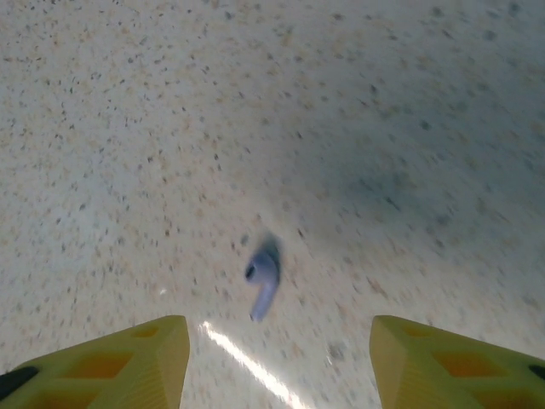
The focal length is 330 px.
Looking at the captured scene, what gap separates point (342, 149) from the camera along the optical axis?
14.4 cm

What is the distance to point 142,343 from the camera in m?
0.073

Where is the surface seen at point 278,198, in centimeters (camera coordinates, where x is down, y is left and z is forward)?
(-0.4, -0.2, 15.2)

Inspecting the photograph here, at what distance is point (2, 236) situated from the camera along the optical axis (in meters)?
0.197

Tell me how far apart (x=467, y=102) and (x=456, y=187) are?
0.110ft

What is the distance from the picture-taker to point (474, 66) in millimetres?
130

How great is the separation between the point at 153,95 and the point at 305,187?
3.58 inches

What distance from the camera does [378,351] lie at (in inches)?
3.41

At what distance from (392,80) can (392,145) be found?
2.7 centimetres

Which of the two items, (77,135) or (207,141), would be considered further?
(77,135)

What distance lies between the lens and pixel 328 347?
147 mm

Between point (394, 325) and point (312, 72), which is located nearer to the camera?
point (394, 325)

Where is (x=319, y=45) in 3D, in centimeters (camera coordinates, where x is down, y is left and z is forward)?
(-7.1, -2.0, 14.6)

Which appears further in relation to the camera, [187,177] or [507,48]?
[187,177]

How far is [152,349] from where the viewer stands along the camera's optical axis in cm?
7.1

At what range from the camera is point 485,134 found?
0.129m

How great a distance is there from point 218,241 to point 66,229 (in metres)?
0.092

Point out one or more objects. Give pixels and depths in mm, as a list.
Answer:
- speckled tabletop (129, 128): 172 mm
